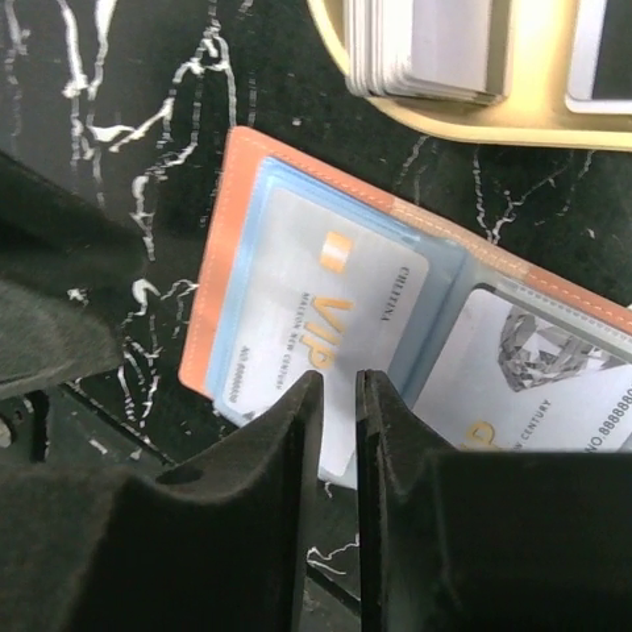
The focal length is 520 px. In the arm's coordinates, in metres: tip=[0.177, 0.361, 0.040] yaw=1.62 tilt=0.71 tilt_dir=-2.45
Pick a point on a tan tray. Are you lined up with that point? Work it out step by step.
Tan tray: pixel (533, 117)
Where the gripper would land if it went straight down: (359, 362)
Error right in the image ≈ 0.045 m
Error up in the image ≈ 0.071 m
Image right, in the arm's axes = (cos(yaw), sin(yaw)) = (cos(1.62), sin(1.62)) = (-0.049, 0.999)
Image up, in the arm's axes = (-sin(yaw), cos(yaw)) = (-0.999, -0.049)
Move = error right · image right + error up · image up = 0.045 · (-0.049, 0.999) + 0.071 · (-0.999, -0.049) = (-0.073, 0.041) m
Goal = tip + move = (0.177, 0.361) + (-0.073, 0.041) = (0.104, 0.402) m
Distance to move = √((-0.073)² + 0.041²) = 0.084 m
Lined up (within 0.02 m)? 0.084 ≥ 0.02, so no
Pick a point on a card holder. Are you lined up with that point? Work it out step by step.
Card holder: pixel (504, 354)
Where the gripper would land if it went straight down: (359, 362)
Error right in the image ≈ 0.044 m
Error up in the image ≈ 0.010 m
Image right, in the arm's axes = (cos(yaw), sin(yaw)) = (cos(1.62), sin(1.62)) = (-0.049, 0.999)
Image up, in the arm's axes = (-sin(yaw), cos(yaw)) = (-0.999, -0.049)
Move = error right · image right + error up · image up = 0.044 · (-0.049, 0.999) + 0.010 · (-0.999, -0.049) = (-0.012, 0.043) m
Goal = tip + move = (0.177, 0.361) + (-0.012, 0.043) = (0.165, 0.404) m
Distance to move = √((-0.012)² + 0.043²) = 0.045 m
Lined up (within 0.02 m)? 0.045 ≥ 0.02, so no
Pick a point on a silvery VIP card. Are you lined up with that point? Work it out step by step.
Silvery VIP card: pixel (332, 286)
Where the gripper would land if it went straight down: (359, 362)
Error right in the image ≈ -0.009 m
Error up in the image ≈ 0.023 m
Image right, in the arm's axes = (cos(yaw), sin(yaw)) = (cos(1.62), sin(1.62)) = (-0.049, 0.999)
Image up, in the arm's axes = (-sin(yaw), cos(yaw)) = (-0.999, -0.049)
Move = error right · image right + error up · image up = -0.009 · (-0.049, 0.999) + 0.023 · (-0.999, -0.049) = (-0.023, -0.010) m
Goal = tip + move = (0.177, 0.361) + (-0.023, -0.010) = (0.154, 0.351) m
Distance to move = √((-0.023)² + (-0.010)²) = 0.025 m
Lined up (within 0.02 m)? 0.025 ≥ 0.02, so no
